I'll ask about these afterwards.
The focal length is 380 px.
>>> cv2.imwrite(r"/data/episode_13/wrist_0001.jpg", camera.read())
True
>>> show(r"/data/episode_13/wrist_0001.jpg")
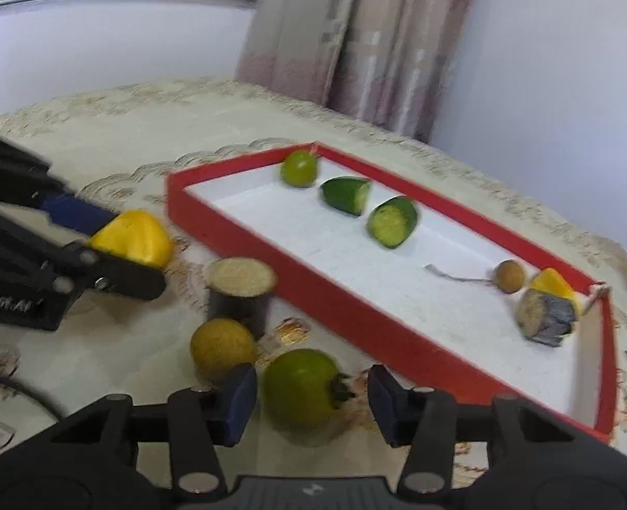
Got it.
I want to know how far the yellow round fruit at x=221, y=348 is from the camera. 15.9 cm.
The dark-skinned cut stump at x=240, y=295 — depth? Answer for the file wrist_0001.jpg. 17.6 cm.
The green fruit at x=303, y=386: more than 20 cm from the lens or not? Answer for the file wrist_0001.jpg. No.
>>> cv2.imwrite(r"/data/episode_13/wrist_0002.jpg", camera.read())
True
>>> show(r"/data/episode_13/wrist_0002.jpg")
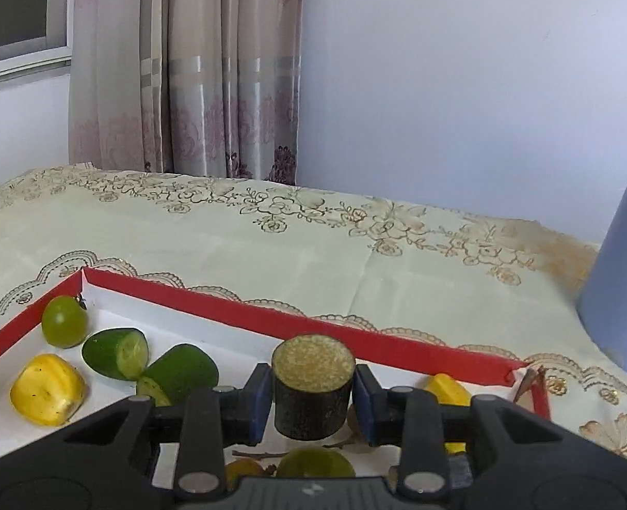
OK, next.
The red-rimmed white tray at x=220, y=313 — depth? 23.2 cm.
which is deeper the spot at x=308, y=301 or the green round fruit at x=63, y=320 The spot at x=308, y=301.
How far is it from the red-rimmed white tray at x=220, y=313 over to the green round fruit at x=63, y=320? 10.9 cm.
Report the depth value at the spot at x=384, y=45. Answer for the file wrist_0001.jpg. 88.6 cm.
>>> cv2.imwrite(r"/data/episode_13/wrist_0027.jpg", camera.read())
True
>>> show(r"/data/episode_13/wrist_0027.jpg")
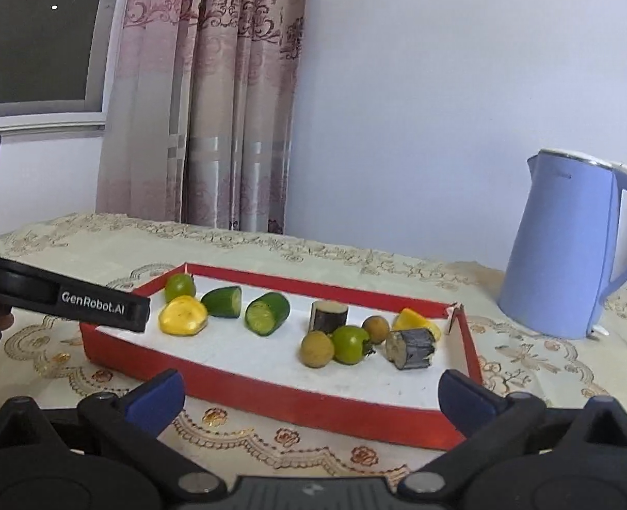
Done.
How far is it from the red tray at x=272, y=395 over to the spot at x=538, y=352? 31.0 cm.
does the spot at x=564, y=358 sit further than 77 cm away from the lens No.
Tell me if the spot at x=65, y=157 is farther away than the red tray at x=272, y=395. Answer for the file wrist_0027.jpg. Yes.
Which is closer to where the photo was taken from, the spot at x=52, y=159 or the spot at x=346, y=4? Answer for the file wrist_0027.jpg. The spot at x=52, y=159.
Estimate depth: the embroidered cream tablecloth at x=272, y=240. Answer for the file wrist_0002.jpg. 36.8 cm.
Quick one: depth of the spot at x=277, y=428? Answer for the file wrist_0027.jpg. 23.9 cm.
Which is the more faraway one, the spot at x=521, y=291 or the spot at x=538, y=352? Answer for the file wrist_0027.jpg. The spot at x=521, y=291.
